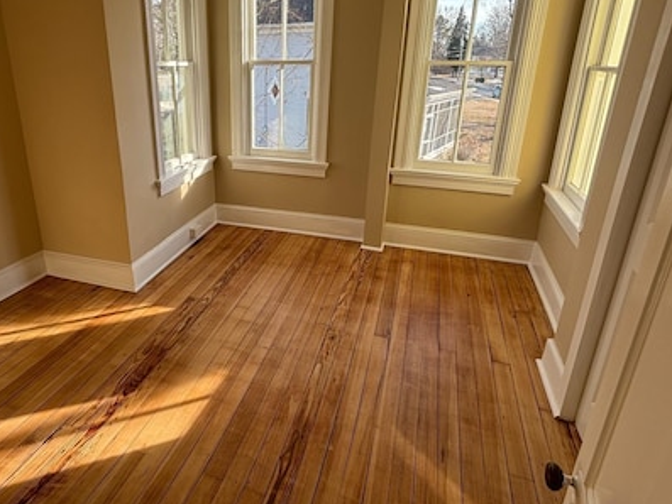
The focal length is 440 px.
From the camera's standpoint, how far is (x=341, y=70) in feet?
10.8

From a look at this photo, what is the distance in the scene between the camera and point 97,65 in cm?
219

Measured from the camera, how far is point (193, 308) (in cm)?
269

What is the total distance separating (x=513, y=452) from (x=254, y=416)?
3.47ft

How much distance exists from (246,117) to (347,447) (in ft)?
8.94

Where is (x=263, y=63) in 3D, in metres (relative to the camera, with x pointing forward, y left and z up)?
(3.41, 0.62, 1.55)

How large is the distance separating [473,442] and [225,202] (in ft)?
9.20

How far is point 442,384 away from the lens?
2316mm

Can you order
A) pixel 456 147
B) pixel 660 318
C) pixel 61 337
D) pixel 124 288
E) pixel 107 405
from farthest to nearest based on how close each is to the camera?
pixel 456 147 > pixel 124 288 > pixel 61 337 > pixel 107 405 > pixel 660 318

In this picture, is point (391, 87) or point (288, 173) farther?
point (288, 173)

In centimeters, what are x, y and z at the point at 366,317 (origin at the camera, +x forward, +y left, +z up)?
(280, -15, -38)

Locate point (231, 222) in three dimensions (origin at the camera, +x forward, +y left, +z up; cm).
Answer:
(402, 102, 29)

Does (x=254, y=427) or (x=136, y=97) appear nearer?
(x=254, y=427)

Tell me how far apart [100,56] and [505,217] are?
3.00 m

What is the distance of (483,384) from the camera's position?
2350 millimetres

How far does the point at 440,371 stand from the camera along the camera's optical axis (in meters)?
2.41

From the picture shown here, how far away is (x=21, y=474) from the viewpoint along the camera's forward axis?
1.56 metres

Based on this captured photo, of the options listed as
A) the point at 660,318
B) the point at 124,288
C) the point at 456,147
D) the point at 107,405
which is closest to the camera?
the point at 660,318

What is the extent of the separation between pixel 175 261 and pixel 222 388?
57.0 inches

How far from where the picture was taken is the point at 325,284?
312 cm

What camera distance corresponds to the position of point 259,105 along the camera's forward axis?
3.59m

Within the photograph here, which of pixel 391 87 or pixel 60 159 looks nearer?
pixel 60 159

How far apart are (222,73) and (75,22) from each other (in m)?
1.42
